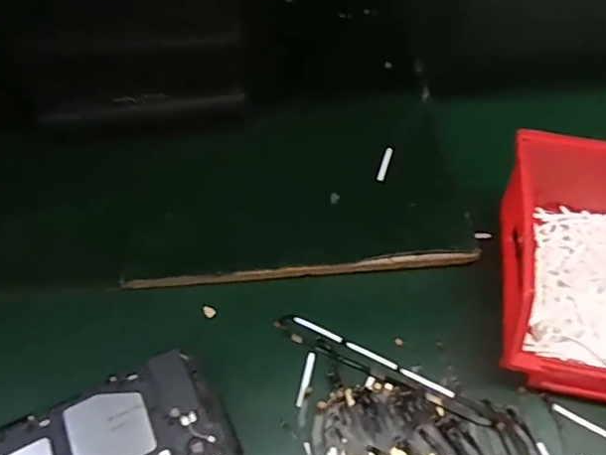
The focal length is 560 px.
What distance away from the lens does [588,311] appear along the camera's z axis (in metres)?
0.361

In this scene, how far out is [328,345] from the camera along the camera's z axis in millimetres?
359

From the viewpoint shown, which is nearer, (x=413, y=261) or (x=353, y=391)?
(x=353, y=391)

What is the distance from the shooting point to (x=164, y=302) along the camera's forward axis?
0.372 m

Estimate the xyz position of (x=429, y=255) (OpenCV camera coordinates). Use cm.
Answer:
(8.3, 1.8, 37.8)

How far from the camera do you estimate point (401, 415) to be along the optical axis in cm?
33.5

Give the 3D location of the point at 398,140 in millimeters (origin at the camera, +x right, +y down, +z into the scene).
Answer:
(72, -67, 427)

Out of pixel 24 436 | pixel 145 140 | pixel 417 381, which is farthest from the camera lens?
pixel 145 140

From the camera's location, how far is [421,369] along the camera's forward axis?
35.3 cm

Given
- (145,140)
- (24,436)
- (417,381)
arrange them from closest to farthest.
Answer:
(24,436)
(417,381)
(145,140)

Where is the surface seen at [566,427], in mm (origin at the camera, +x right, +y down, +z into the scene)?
(148, 111, 336)

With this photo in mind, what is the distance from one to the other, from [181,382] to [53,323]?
111 millimetres

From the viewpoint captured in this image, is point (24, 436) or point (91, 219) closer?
point (24, 436)

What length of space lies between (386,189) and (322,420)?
0.165 m

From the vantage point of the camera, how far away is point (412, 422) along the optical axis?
1.096 feet

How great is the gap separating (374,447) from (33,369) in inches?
8.31

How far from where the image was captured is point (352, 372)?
350mm

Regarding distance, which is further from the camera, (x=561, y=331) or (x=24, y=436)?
(x=561, y=331)

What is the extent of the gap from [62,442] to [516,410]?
0.253 meters

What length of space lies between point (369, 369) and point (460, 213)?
12.4 centimetres

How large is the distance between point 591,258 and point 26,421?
0.356 m

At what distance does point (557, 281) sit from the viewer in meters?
0.372

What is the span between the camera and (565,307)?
1.192 feet
